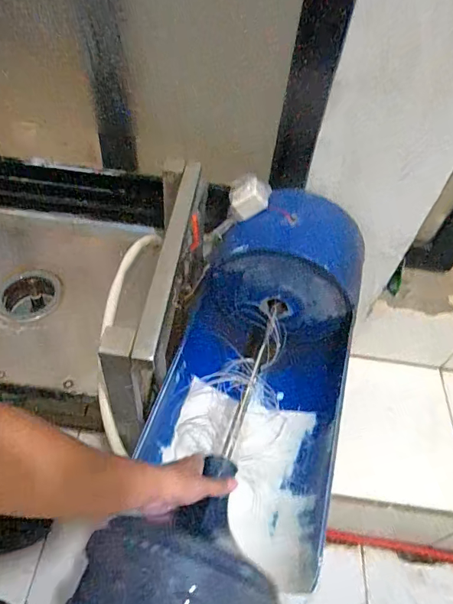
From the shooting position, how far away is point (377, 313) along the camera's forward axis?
1169 millimetres

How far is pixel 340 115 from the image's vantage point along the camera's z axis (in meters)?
0.801

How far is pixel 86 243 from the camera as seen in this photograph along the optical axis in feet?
3.177

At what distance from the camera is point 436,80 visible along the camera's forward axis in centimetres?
72.9

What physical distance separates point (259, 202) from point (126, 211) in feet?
1.231

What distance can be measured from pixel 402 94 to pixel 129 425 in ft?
2.429

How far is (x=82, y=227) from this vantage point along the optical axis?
0.972 metres

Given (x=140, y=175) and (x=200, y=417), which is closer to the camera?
(x=200, y=417)

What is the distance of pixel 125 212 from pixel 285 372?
530mm

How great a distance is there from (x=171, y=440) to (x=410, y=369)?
85.5 centimetres

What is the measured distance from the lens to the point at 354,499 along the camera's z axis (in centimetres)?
109.8

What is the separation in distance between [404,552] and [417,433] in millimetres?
350

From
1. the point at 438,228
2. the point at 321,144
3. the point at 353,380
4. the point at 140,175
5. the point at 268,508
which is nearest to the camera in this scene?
the point at 268,508

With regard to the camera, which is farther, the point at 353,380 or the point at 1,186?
the point at 353,380

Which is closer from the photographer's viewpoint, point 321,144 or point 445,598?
point 321,144

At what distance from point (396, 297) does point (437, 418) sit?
1.260 feet

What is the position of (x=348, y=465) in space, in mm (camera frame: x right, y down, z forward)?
(306, 411, 1131)

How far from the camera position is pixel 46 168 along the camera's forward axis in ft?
3.080

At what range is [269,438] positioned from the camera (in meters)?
0.828

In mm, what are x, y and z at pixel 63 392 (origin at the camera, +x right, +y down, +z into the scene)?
(-268, 145, 704)

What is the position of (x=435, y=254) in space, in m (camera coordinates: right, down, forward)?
(0.566, -0.136, 1.187)

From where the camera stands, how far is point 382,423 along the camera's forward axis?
1.217 metres

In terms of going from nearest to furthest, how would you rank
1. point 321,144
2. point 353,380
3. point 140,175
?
point 321,144
point 140,175
point 353,380
